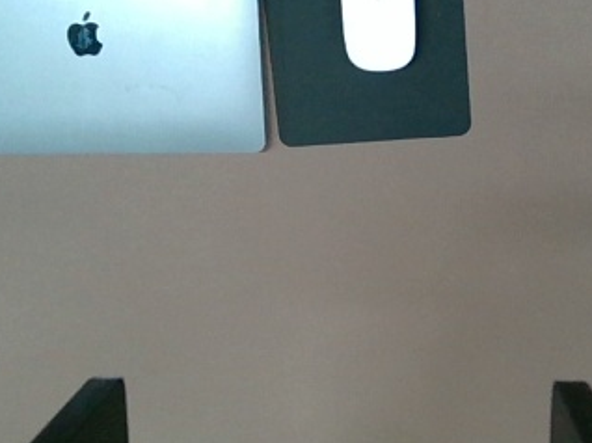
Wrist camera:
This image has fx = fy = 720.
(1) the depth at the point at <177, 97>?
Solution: About 619 mm
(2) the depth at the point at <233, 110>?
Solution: About 613 mm
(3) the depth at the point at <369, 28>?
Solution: About 563 mm
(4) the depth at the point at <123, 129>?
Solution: About 637 mm
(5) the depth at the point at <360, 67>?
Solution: About 587 mm
